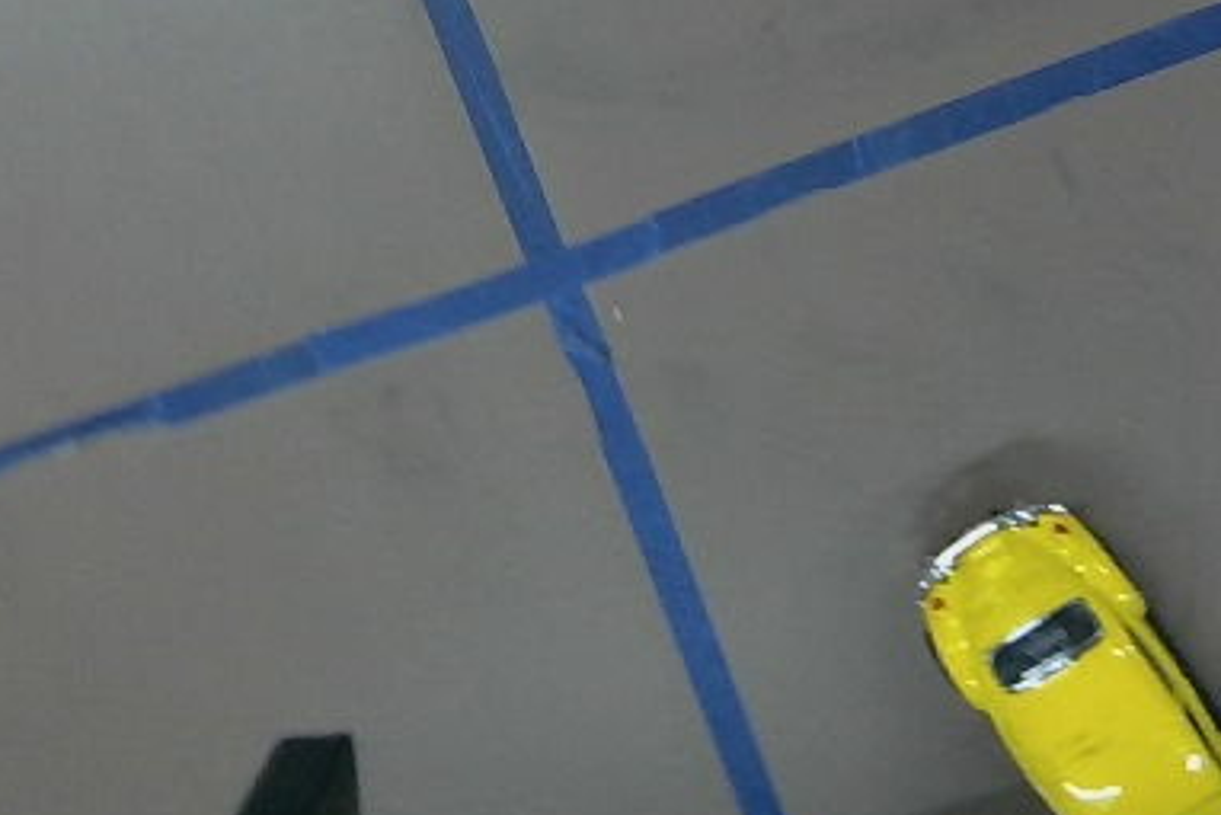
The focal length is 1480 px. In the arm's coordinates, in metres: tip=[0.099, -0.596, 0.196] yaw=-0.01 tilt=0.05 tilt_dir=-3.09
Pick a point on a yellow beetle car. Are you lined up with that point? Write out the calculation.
Yellow beetle car: pixel (1043, 637)
Spot straight below the gripper: (785, 387)
Gap right in the image ~ 0.057 m
Gap up in the image ~ -0.051 m
Image right, in the arm's axes = (cos(yaw), sin(yaw)) = (cos(-0.01), sin(-0.01)) = (1.000, -0.010)
Image up, in the arm's axes = (-sin(yaw), cos(yaw)) = (0.010, 1.000)
Move = gap right * image right + gap up * image up = 0.057 * (1.000, -0.010) + (-0.051) * (0.010, 1.000) = (0.056, -0.052) m
Goal = tip + move = (0.099, -0.596) + (0.056, -0.052) = (0.155, -0.648) m
Distance to move = sqrt(0.056**2 + (-0.052)**2) = 0.076 m
Lined up (within 0.02 m)? 0.076 >= 0.02, so no
